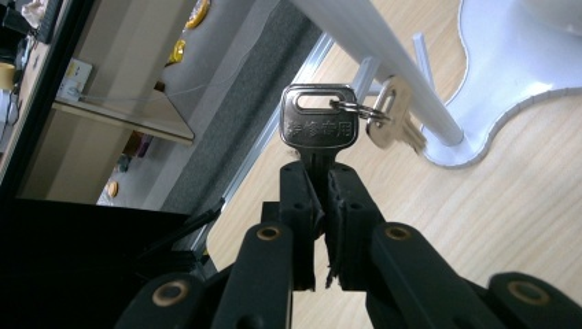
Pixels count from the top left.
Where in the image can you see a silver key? 319,126
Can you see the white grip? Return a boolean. false
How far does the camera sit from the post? 13.6 cm
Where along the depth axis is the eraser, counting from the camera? not found
